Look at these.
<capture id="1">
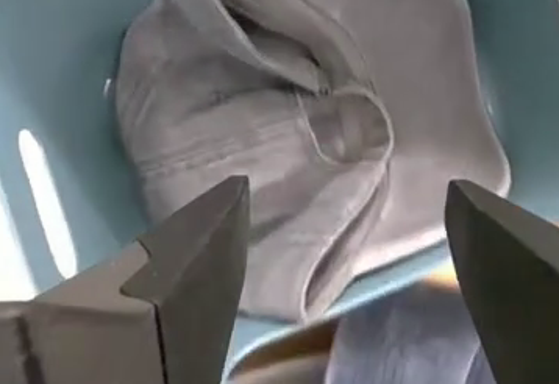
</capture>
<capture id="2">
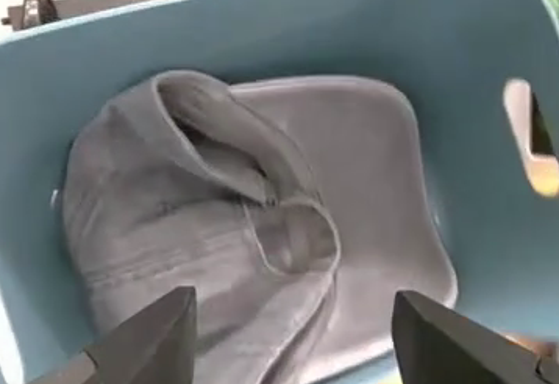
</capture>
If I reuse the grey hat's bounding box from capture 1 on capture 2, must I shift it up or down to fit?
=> Down.
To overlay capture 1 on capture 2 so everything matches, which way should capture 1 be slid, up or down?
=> Down.
